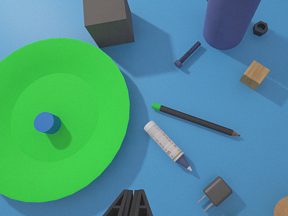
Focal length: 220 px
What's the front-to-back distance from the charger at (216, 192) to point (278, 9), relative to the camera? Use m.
My estimate is 0.070 meters.
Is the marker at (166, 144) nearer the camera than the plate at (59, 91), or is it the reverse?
The nearer one is the marker.
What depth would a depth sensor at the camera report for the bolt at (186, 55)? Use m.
Depth: 0.340 meters.
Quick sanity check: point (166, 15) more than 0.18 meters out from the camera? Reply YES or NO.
YES.
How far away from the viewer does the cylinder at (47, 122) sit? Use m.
Somewhere near 0.329 meters.
